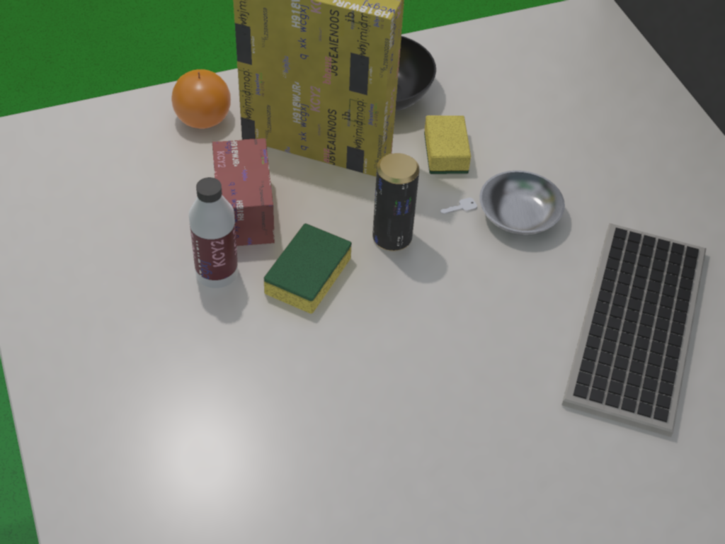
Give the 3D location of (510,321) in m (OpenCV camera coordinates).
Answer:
(0.185, 0.062, 1.420)

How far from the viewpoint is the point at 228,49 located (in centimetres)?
321.0

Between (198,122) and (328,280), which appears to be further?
(198,122)

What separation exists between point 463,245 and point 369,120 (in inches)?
8.13

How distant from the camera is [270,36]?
4.760ft

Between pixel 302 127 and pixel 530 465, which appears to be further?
pixel 302 127

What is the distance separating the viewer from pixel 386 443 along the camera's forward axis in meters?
1.300

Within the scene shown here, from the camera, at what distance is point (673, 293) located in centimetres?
143.8

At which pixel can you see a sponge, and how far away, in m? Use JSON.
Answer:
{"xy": [447, 144], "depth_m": 1.572}

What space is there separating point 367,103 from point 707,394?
1.837ft

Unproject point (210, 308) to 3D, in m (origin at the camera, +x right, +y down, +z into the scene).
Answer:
(-0.190, 0.045, 1.416)

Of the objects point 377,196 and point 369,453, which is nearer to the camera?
point 369,453

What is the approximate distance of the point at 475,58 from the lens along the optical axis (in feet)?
5.735

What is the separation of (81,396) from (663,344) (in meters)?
0.700

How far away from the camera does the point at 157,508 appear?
123.6cm

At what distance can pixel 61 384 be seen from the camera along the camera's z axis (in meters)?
1.336

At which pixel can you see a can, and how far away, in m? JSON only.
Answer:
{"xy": [395, 201], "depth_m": 1.412}

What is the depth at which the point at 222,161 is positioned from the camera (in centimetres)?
147.8

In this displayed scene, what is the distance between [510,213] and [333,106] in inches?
10.92
